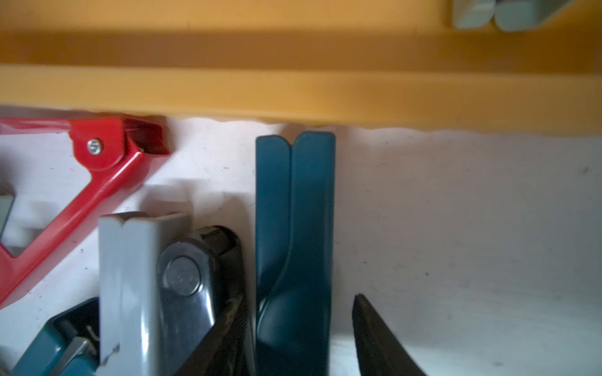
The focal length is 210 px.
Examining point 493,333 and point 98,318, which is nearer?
point 493,333

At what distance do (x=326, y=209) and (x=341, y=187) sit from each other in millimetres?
27

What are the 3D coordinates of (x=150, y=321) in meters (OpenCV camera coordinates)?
(-0.069, 0.058, 0.097)

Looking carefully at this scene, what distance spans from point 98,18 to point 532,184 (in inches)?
9.56

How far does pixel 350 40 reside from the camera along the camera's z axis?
0.338 ft

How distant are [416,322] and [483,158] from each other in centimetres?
8.0

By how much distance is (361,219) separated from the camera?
10.7 cm

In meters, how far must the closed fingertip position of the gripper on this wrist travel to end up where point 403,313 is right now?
0.05

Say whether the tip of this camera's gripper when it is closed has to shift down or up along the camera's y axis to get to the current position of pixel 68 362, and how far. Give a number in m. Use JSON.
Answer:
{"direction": "down", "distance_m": 0.033}

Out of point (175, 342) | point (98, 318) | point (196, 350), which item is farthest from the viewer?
point (98, 318)

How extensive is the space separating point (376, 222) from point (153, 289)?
0.359ft

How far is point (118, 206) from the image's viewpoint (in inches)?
4.87

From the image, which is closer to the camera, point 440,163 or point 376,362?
point 376,362

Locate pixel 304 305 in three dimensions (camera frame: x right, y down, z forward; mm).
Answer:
(2, 45, 85)

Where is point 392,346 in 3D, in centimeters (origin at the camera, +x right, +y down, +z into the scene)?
(2.9, 4.7, 6.6)

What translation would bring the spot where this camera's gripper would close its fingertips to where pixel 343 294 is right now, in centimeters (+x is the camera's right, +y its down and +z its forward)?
(2.2, 0.1, 1.3)

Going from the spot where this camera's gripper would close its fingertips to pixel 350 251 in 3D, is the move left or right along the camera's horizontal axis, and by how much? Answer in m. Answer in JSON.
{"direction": "right", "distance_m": 0.025}

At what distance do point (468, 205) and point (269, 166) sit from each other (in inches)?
3.73

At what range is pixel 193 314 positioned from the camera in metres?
0.09

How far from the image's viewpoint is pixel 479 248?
0.326 feet

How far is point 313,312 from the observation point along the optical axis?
85 mm

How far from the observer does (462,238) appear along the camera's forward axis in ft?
0.33

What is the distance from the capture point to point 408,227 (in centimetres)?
10.4

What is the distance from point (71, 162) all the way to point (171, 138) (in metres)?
0.07

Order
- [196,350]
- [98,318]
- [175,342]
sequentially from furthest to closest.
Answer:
[98,318] > [175,342] > [196,350]

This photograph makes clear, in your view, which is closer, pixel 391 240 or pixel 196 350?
pixel 196 350

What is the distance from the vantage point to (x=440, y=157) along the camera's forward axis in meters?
0.10
